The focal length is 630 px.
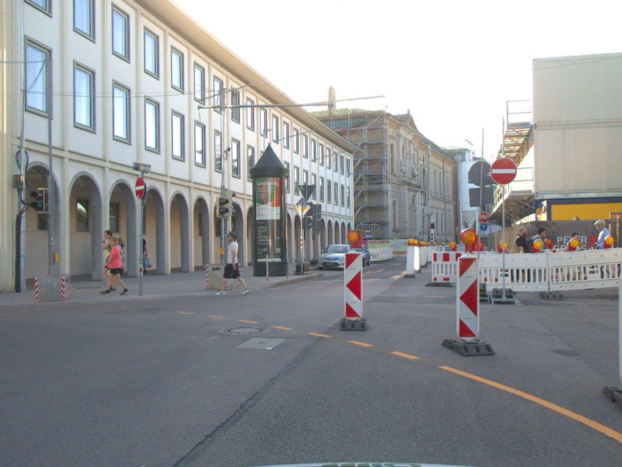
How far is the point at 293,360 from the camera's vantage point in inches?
305

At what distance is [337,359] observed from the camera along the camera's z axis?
7.63 meters

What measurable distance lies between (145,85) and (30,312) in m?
15.8

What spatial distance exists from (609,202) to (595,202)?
50 cm

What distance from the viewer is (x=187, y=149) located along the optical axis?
3151 cm

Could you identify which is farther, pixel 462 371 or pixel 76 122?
pixel 76 122

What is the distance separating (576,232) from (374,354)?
12481 mm

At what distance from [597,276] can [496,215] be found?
2869 cm

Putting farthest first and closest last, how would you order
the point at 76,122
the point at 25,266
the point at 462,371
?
the point at 76,122 > the point at 25,266 > the point at 462,371

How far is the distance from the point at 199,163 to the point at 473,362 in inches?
1076

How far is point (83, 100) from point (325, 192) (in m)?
34.7

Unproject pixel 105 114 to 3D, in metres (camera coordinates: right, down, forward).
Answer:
(-7.77, -4.28, 24.06)

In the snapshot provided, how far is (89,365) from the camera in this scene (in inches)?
297

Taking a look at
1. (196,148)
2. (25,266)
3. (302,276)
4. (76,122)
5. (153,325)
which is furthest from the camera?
(196,148)

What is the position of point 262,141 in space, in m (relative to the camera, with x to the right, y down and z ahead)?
(-3.31, -5.92, 42.83)

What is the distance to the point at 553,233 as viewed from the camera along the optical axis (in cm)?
2027

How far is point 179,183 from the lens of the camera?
3025 centimetres

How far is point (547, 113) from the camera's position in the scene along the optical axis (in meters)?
26.6

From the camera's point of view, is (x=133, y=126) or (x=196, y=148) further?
(x=196, y=148)

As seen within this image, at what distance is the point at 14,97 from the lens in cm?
1892

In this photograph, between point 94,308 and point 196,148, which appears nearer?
point 94,308

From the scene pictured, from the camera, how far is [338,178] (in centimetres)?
6420

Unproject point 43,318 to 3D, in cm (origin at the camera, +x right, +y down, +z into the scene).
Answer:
(-504, 152, 1208)
